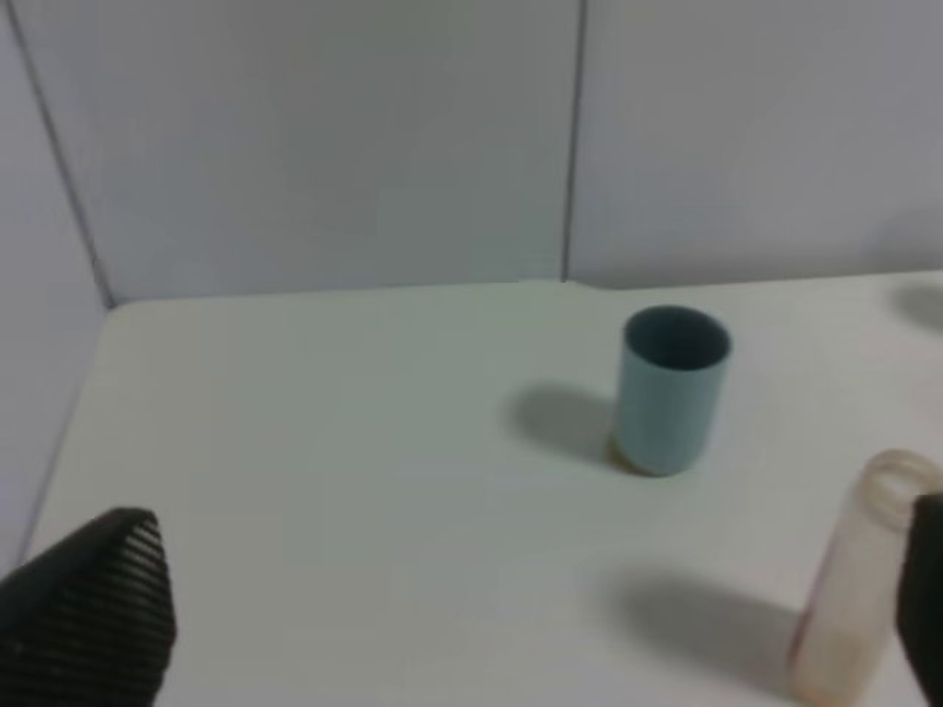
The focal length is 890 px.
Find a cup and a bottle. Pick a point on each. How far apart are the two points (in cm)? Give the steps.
Cup: pixel (671, 389), depth ≈ 53.5 cm
Bottle: pixel (855, 591), depth ≈ 41.6 cm
Offset in the image plane ≈ 10.4 cm
Depth offset = 53.5 - 41.6 = 11.9 cm
Distance = √(offset in the image plane² + depth offset²) = √(10.4² + 11.9²) = 15.8 cm
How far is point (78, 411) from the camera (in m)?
0.658
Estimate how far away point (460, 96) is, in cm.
67.3
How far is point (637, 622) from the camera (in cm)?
51.1
